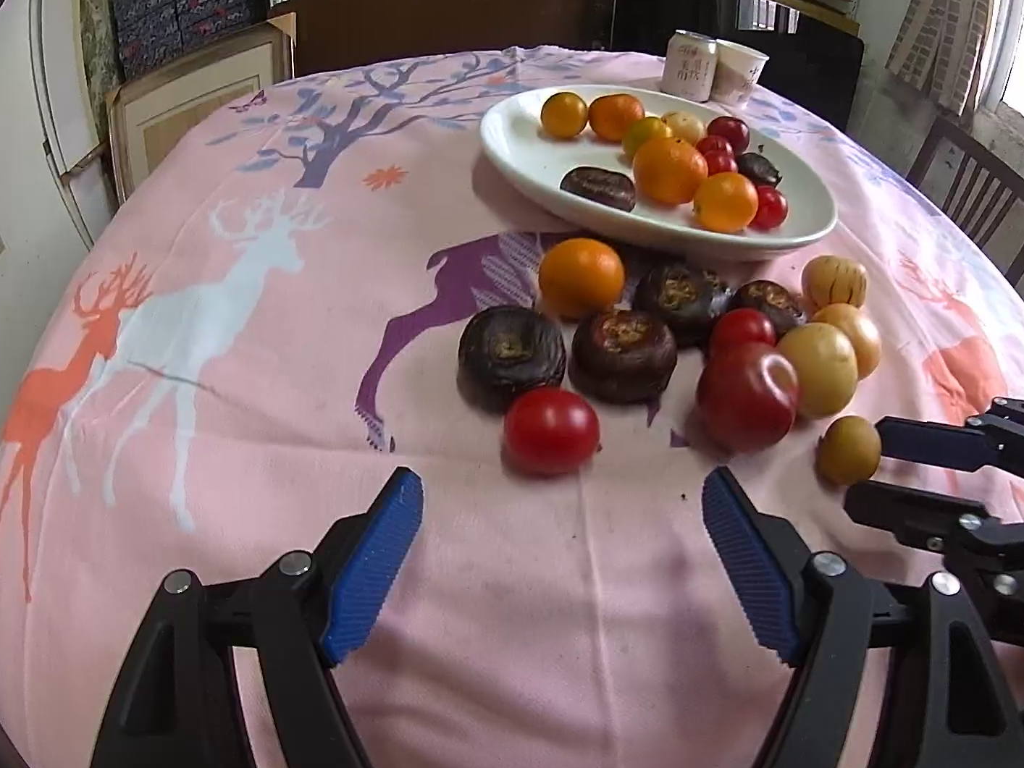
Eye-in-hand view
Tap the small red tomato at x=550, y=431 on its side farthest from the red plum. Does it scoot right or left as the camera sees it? Right
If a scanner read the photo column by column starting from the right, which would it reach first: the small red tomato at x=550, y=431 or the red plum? The red plum
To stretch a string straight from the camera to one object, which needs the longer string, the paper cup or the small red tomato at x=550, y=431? The paper cup
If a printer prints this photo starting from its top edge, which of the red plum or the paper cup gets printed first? The paper cup
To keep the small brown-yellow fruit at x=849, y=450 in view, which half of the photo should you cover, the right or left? Left
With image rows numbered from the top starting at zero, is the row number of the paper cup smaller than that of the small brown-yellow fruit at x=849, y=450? Yes
